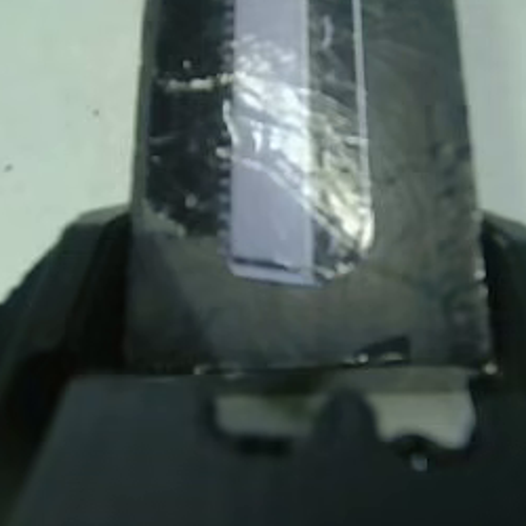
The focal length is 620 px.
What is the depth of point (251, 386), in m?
0.096
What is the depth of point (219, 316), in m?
0.096
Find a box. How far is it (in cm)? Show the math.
Position in the image: (308, 215)
Endpoints: (142, 84), (462, 79)
Span in pixels = √((462 - 142)² + (84 - 79)²) = 320 px
Actual span ≈ 5.5 cm
Distance = focal length × actual span / span in pixels = 620 × 5.5 / 320 = 10.7 cm
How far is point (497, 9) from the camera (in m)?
0.165
